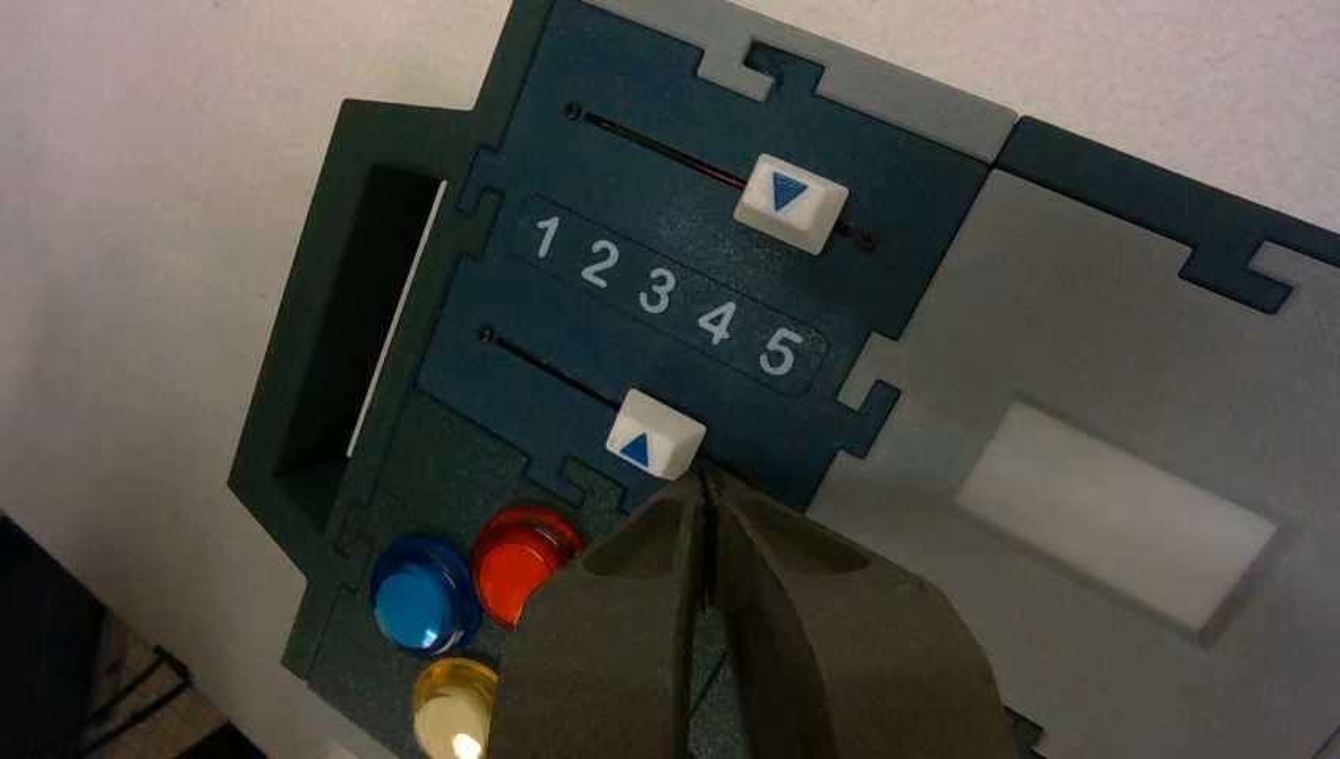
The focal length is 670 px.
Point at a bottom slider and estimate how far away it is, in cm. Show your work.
Location: (654, 437)
Endpoints: (617, 418), (693, 457)
Size in the image = sqrt((693 - 617)^2 + (457 - 418)^2) = 85 px
Real size ≈ 1.8 cm
Depth = focal length * real size / size in the image = 670 * 1.8 / 85 = 14.2 cm
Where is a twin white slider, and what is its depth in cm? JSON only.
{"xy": [789, 204], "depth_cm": 12.5}
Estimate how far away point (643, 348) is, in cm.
15.2
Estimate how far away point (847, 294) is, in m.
0.138
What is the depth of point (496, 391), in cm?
16.5
